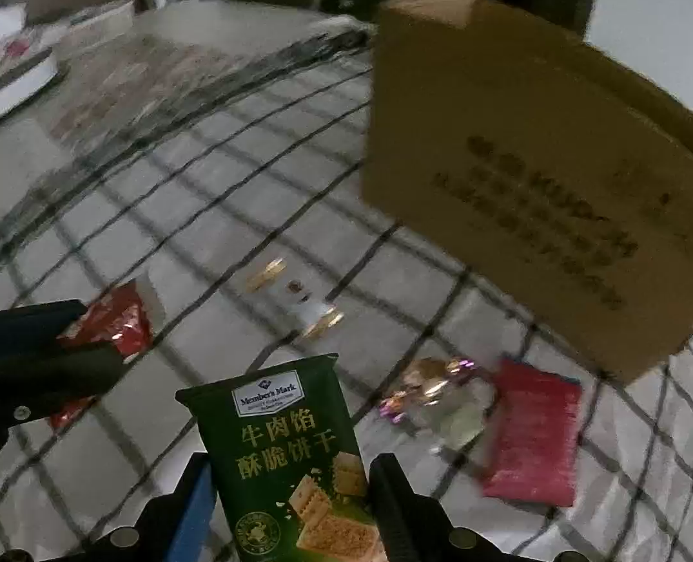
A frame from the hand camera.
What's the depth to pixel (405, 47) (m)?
approx. 0.181 meters

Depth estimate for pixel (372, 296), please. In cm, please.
approx. 23.7 centimeters

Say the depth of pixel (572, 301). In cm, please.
approx. 20.9 centimeters

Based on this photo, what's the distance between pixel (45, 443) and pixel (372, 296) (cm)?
approx. 21.1 centimeters

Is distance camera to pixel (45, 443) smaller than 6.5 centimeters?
no

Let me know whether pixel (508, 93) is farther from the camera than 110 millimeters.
yes

